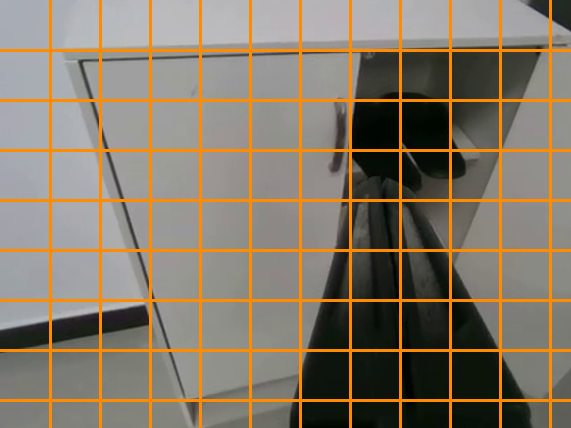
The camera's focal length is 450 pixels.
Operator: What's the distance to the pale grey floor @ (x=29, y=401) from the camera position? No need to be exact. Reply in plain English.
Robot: The range from the camera to the pale grey floor @ (x=29, y=401) is 40 inches.
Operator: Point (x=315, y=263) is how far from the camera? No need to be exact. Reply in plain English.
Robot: Seen from the camera, point (x=315, y=263) lies at a depth of 25 inches.
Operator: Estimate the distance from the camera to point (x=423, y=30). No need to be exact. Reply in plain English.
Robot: Point (x=423, y=30) has a depth from the camera of 17 inches.
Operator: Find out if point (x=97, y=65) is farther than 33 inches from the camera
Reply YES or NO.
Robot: NO
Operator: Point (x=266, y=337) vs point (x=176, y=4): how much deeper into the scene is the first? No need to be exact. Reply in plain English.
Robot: The extra depth of point (x=266, y=337) over point (x=176, y=4) is 12 inches.
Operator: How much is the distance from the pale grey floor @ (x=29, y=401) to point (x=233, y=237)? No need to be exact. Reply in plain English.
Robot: A straight line from the pale grey floor @ (x=29, y=401) to point (x=233, y=237) would be 29 inches long.
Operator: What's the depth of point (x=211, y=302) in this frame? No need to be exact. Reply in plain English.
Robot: The scene depth at point (x=211, y=302) is 25 inches.
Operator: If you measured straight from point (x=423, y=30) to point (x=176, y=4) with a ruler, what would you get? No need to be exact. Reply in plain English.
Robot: Measured point to point, point (x=423, y=30) and point (x=176, y=4) are 10 inches apart.
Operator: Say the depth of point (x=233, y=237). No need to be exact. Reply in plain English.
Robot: The distance between the lens and point (x=233, y=237) is 22 inches.
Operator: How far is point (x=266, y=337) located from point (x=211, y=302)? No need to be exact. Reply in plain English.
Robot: distance from point (x=266, y=337) to point (x=211, y=302) is roughly 6 inches
